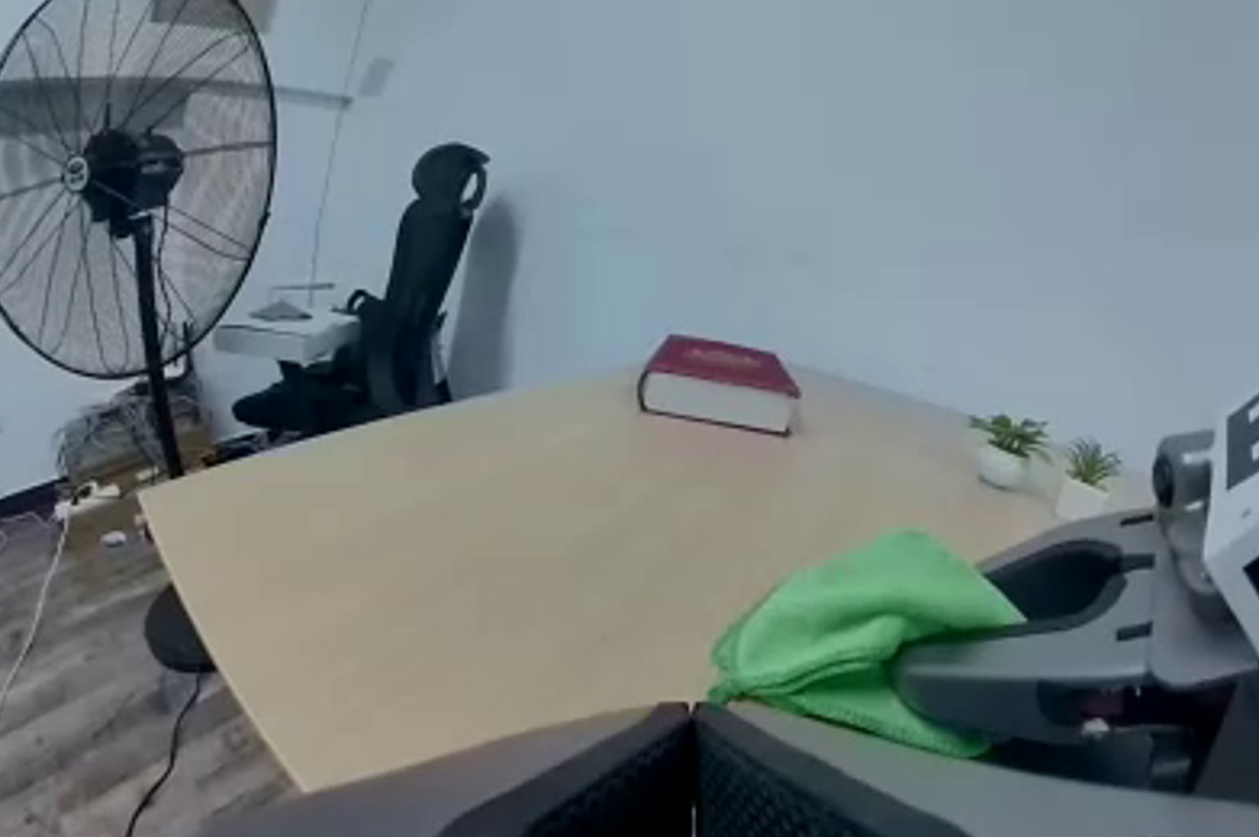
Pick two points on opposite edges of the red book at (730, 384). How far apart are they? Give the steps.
True size: about 16.8 cm
Edges: (645, 369), (797, 397)
Size in pixels = sqrt((797 - 645)^2 + (397 - 369)^2) = 155 px
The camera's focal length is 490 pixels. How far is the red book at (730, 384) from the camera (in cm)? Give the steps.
Depth = focal length * true size / size in pixels = 490 * 16.8 / 155 = 53.1 cm
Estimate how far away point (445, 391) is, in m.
1.455
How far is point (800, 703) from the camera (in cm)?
17.7
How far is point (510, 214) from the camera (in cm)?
136.5
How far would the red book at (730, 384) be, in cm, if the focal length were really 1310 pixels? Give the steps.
Depth = focal length * true size / size in pixels = 1310 * 16.8 / 155 = 142.0 cm
